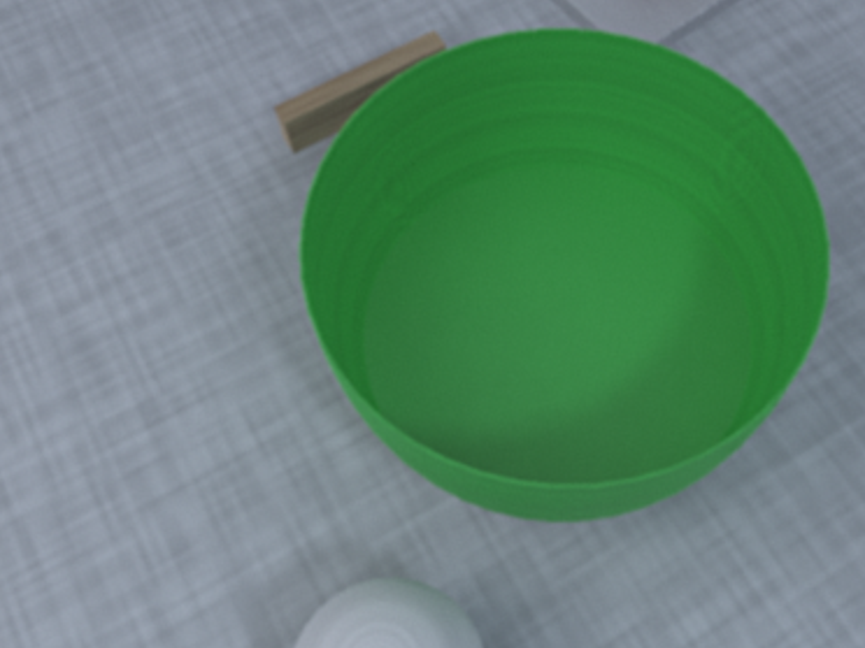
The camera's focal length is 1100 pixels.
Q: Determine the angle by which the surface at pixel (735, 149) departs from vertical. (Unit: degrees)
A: 6°
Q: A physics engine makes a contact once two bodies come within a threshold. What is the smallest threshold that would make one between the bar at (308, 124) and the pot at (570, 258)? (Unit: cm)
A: 4.6 cm
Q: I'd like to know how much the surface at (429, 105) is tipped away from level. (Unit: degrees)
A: 86°
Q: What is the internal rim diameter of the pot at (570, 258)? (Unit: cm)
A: 15.9 cm
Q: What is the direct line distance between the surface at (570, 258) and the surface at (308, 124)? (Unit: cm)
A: 11.6 cm
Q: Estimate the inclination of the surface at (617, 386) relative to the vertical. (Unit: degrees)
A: 90°
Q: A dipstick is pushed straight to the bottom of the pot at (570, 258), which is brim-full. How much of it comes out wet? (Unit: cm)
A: 6.9 cm
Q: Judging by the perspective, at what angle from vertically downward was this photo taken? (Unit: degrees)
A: 26°
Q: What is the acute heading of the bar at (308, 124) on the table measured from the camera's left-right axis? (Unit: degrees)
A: 30°
